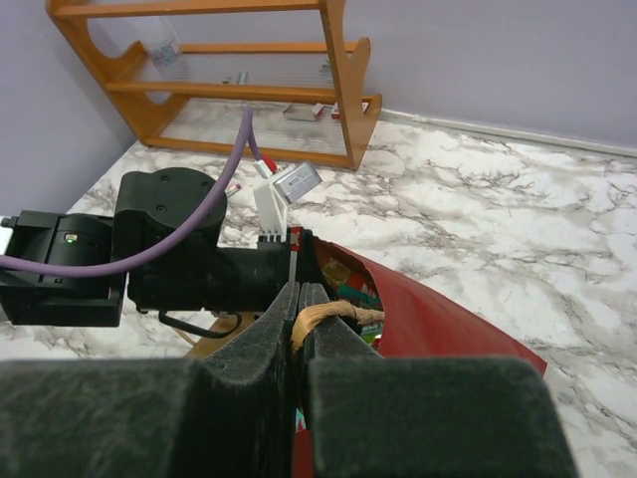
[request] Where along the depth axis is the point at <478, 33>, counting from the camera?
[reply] 59.6 cm.
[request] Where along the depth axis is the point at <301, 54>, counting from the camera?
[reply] 67.9 cm.
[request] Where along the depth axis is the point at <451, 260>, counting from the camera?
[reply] 56.2 cm.
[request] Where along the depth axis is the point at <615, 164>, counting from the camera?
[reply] 60.3 cm.
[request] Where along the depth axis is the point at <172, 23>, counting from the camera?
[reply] 80.9 cm.
